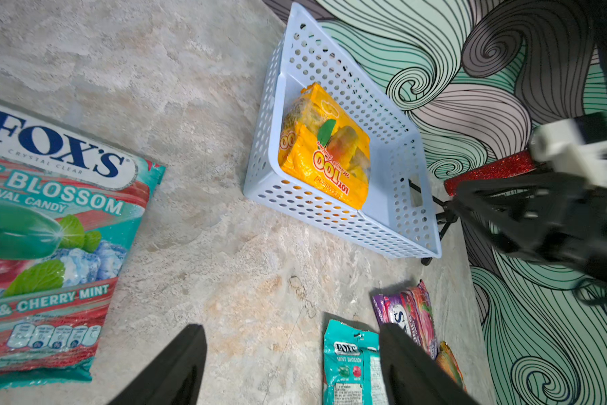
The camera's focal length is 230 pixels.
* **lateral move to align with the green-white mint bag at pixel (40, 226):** Left by 16.2 cm
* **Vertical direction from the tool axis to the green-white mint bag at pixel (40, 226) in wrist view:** Up
